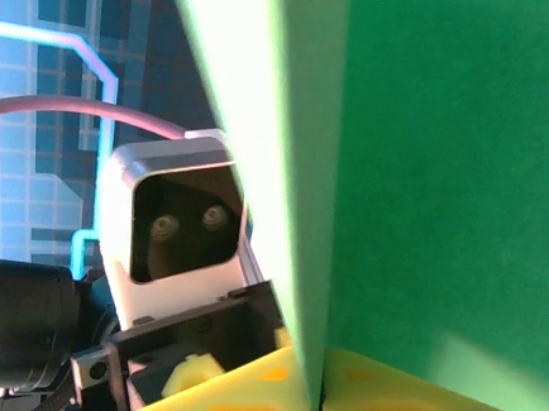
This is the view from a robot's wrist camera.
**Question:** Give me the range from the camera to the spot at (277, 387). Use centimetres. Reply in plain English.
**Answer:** From where the picture was taken, the spot at (277, 387) is about 7.3 centimetres away.

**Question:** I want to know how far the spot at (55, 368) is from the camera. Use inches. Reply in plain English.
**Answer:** Measured from the camera, the spot at (55, 368) is 8.9 inches away.

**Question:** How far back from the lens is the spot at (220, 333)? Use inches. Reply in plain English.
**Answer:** The camera sees the spot at (220, 333) at a depth of 7.3 inches.

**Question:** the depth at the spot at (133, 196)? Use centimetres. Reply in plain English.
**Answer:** From where the picture was taken, the spot at (133, 196) is about 15.9 centimetres away.

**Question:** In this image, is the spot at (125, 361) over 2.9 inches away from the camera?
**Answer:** yes

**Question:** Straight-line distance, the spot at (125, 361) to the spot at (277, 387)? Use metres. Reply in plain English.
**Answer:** The spot at (277, 387) lies at a distance from the spot at (125, 361) of about 0.111 metres.

